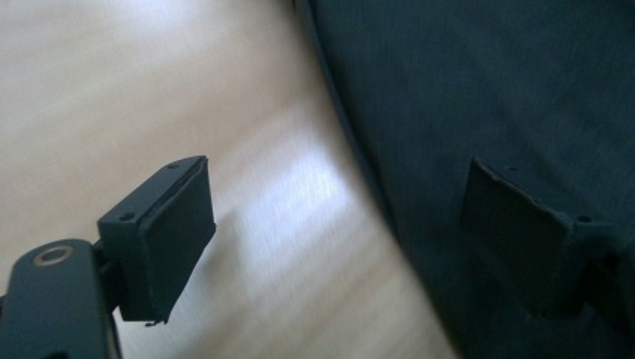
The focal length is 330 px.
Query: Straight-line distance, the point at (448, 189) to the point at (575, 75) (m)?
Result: about 0.090 m
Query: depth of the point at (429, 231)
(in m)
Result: about 0.156 m
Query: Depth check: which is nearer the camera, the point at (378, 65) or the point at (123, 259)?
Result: the point at (123, 259)
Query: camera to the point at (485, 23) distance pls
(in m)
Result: about 0.181 m
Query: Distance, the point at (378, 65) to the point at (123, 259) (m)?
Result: about 0.150 m
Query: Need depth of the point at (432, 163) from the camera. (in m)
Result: about 0.162 m
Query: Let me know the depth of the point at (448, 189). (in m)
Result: about 0.156 m
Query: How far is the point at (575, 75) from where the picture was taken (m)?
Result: about 0.164 m
